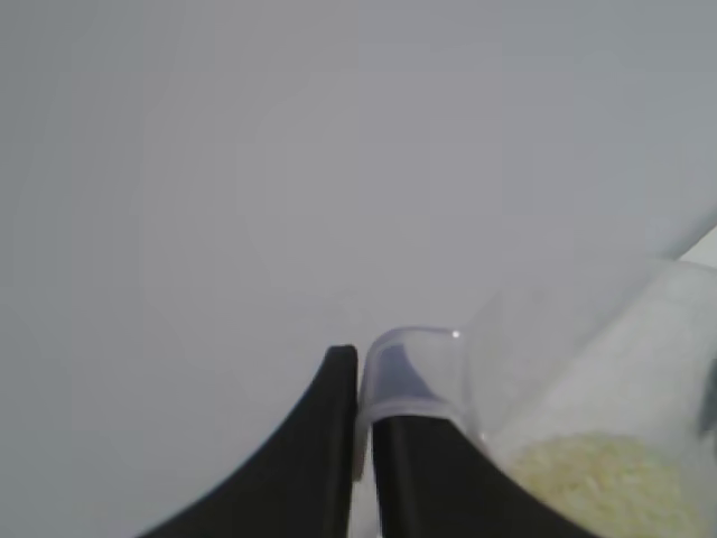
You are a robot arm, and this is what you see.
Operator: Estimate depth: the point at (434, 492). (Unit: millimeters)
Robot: 69 mm.
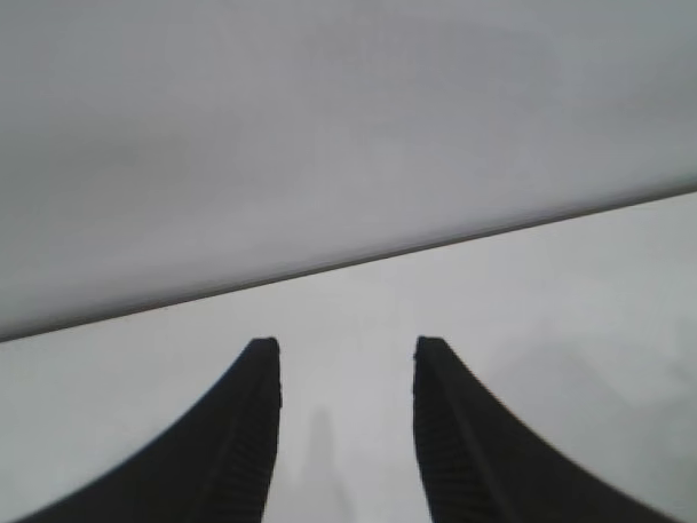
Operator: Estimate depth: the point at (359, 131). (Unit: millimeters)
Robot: 251 mm.
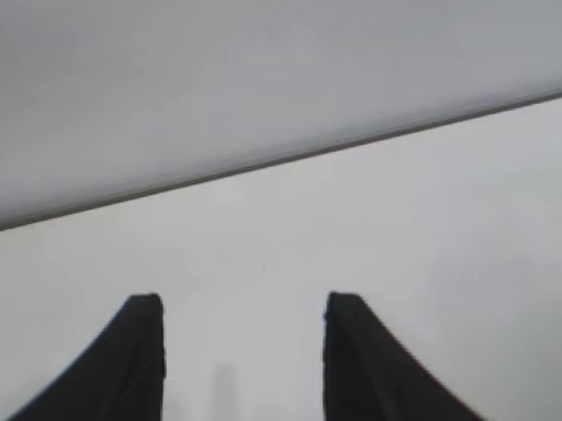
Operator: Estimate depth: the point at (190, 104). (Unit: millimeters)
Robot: 284 mm.
